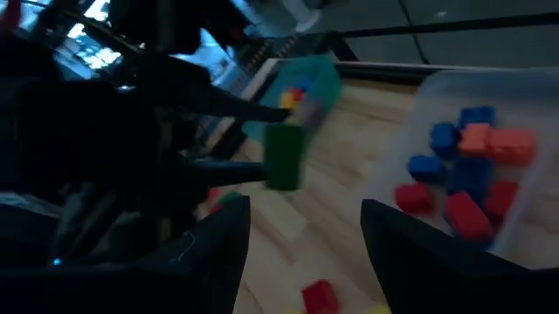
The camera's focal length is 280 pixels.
(1) If I flick the blue block at [425, 167] sideways toward whichever left-or-right border of the image is closest, does it go right or left?
a. left
b. right
Solution: b
(2) Which way, right or left, should a helper shove the blue block at [425, 167], as seen by the camera, so the gap between it and the gripper shrinks?
a. right
b. left
Solution: b
